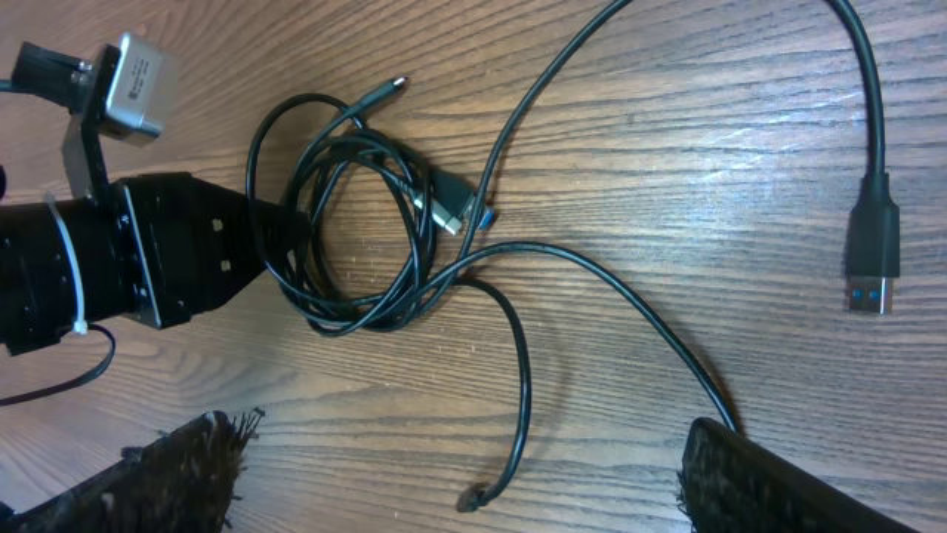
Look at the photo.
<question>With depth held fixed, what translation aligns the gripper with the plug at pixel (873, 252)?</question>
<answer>Right: 14.5cm, up: 0.4cm</answer>
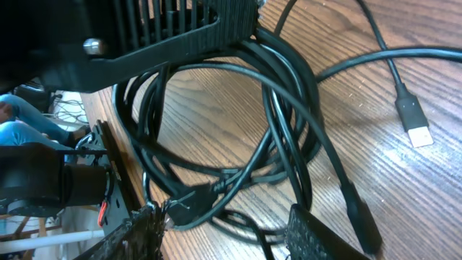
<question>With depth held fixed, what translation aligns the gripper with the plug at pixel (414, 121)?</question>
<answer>Right: 14.1cm, up: 0.2cm</answer>
